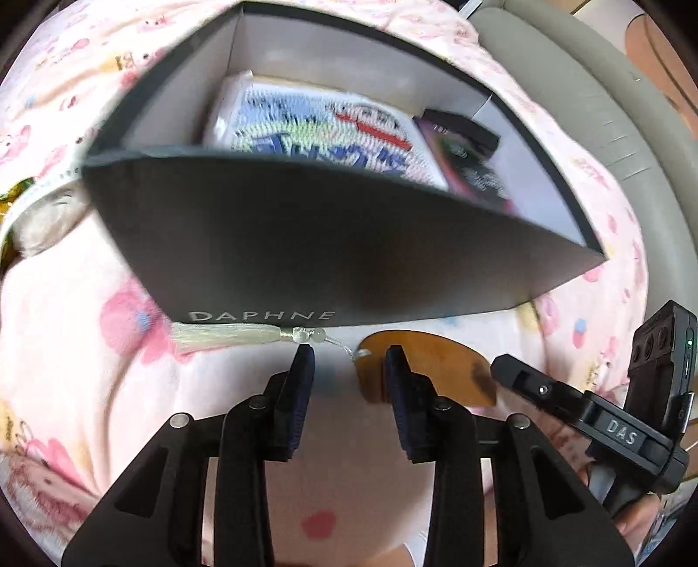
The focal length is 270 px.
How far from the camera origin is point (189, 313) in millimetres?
104

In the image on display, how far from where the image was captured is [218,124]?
0.130 meters

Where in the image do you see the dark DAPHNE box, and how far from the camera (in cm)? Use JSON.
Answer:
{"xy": [306, 244], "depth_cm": 7.0}

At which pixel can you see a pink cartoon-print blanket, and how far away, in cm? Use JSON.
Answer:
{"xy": [131, 393], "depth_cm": 9.0}

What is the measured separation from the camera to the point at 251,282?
0.283ft

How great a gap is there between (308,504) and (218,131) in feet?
0.693

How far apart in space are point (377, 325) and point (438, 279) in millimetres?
64

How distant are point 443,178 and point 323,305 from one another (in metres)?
0.144

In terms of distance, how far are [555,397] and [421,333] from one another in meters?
0.096

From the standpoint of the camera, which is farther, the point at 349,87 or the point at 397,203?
the point at 349,87

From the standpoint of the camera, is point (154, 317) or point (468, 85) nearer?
point (154, 317)

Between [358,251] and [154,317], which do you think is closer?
[358,251]

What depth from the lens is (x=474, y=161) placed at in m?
0.231

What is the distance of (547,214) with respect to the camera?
20.0 centimetres

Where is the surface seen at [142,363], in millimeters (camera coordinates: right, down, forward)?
(-99, 38, 98)

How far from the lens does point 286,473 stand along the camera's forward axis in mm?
104

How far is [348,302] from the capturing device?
11.8cm

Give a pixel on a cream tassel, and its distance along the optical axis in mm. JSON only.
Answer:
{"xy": [218, 338], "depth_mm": 119}

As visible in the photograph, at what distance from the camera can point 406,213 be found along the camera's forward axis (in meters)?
0.064

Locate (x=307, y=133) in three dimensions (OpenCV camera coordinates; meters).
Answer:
(-0.025, -0.098, 0.151)
